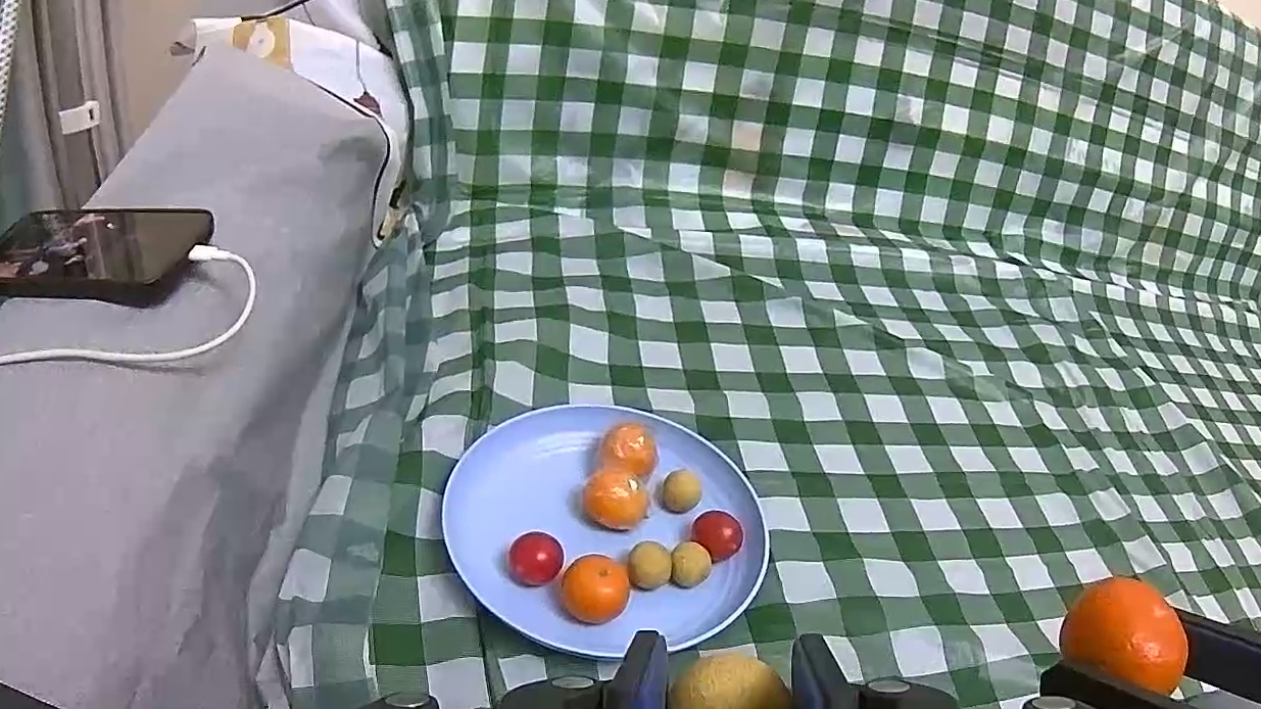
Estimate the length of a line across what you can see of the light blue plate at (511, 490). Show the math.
True size ~ 19.8 cm
Edges: (441, 533), (768, 533)
Apparent size = 768 - 441 = 327 px
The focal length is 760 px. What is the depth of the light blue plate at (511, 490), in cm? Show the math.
Distance from the camera = focal length * true size / apparent size = 760 * 19.8 / 327 = 46.0 cm
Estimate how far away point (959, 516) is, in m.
0.558
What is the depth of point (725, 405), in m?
0.587
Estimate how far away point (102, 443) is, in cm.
24.3
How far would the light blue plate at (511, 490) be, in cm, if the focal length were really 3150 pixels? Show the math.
Distance from the camera = focal length * true size / apparent size = 3150 * 19.8 / 327 = 190.7 cm
